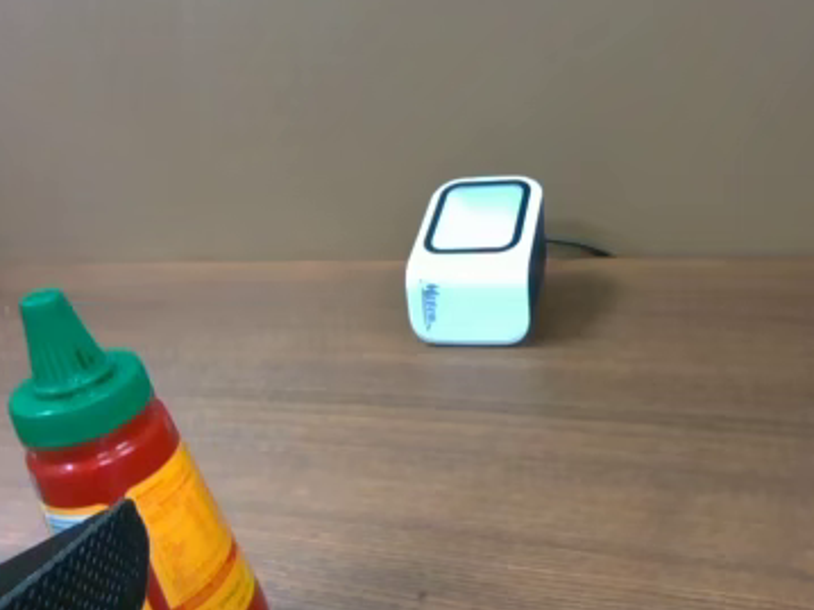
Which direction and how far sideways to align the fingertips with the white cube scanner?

Left by 2.1cm

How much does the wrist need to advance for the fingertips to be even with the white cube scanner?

39.5cm

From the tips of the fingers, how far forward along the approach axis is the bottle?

10.4cm

